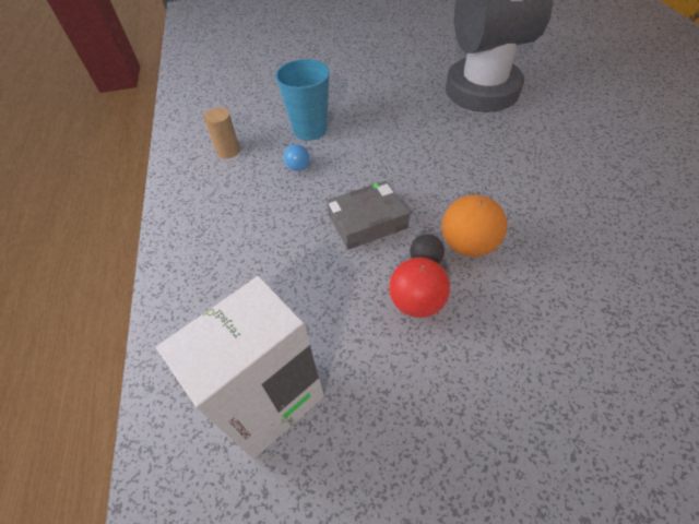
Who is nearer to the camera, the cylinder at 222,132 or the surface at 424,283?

The surface at 424,283.

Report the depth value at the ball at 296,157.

61.0 centimeters.

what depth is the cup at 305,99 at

61.3 centimeters.

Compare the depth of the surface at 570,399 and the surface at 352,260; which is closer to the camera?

The surface at 570,399.

